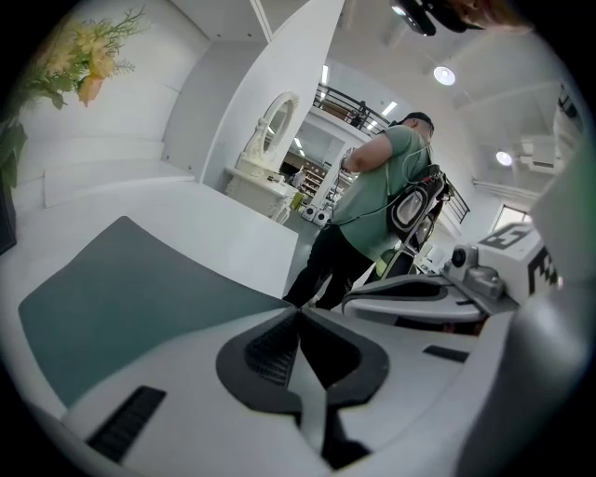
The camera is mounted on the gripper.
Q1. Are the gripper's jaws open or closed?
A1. Closed or nearly closed, tips together

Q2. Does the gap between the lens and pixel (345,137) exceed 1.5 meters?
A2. yes

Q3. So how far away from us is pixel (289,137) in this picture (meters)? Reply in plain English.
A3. Roughly 1.584 meters.

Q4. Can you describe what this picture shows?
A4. A fisheye view over a gripper shows a person in a green shirt and dark cap wearing a backpack in a bright white room, with a white vanity and mirror behind them and yellow and orange flowers at the left.

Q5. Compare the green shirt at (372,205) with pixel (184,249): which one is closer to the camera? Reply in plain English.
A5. Pixel (184,249), I think.

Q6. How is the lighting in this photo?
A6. Bright indoor lighting

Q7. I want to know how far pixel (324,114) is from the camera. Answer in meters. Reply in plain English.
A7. 2.935 meters, roughly.

